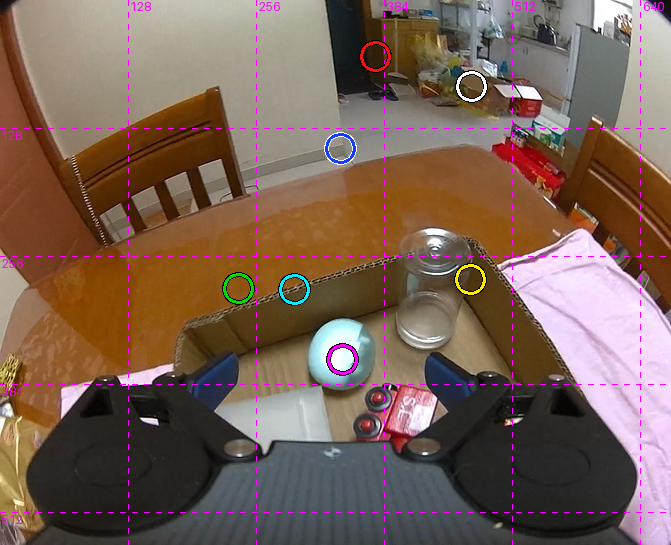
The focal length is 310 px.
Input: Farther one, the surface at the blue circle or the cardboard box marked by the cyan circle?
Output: the surface at the blue circle
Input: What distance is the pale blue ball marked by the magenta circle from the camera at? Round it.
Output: 22 centimetres
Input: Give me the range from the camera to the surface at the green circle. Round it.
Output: 33 centimetres
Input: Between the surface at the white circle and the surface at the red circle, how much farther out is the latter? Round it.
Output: 55 centimetres
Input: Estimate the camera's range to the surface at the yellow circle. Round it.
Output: 26 centimetres
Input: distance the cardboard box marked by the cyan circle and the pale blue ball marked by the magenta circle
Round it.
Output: 6 centimetres
